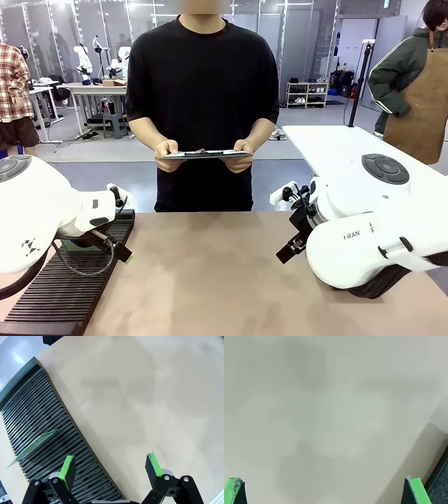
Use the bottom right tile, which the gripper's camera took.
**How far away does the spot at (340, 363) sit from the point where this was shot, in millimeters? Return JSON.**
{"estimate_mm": 262}

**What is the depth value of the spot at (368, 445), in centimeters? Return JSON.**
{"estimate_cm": 26.2}

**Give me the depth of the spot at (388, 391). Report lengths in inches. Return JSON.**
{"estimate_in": 10.7}

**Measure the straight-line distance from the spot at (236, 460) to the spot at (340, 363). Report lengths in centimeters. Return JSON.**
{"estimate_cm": 13.1}

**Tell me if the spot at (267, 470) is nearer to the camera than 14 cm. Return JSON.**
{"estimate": false}

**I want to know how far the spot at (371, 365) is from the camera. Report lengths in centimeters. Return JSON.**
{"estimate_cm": 26.9}

